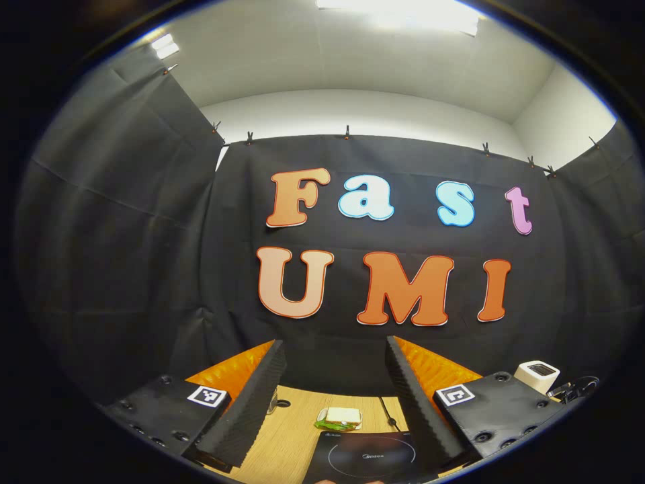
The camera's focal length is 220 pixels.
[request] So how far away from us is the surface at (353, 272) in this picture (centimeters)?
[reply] 73.9 centimeters
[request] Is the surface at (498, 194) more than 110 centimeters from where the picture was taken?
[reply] no
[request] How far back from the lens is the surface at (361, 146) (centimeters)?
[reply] 87.0 centimeters
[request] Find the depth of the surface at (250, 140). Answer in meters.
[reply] 0.986 meters
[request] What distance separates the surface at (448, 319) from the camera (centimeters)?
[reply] 63.5 centimeters
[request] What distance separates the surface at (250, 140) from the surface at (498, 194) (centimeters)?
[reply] 126.0 centimeters
